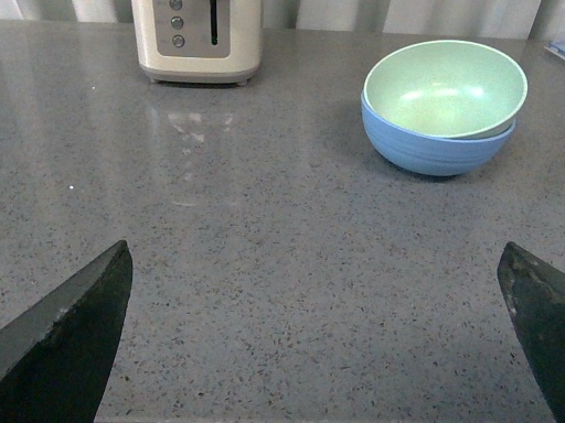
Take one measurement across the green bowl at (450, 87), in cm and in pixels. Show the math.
True size ≈ 13.2 cm
Opposite edges: (364, 89), (526, 89)
Apparent size = 526 − 364 = 162 px
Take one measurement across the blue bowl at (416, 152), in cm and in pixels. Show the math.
True size ≈ 11.0 cm
Opposite edges: (364, 128), (496, 152)
Apparent size = √((496 − 364)² + (152 − 128)²) = 134 px
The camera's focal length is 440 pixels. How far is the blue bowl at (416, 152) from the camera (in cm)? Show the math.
Distance from the camera = focal length × true size / apparent size = 440 × 11.0 / 134 = 36.1 cm
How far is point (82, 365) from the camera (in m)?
0.078
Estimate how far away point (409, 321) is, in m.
0.263
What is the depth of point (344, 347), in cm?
24.6
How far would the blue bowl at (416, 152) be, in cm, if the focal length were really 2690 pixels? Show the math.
Distance from the camera = focal length × true size / apparent size = 2690 × 11.0 / 134 = 220.8 cm
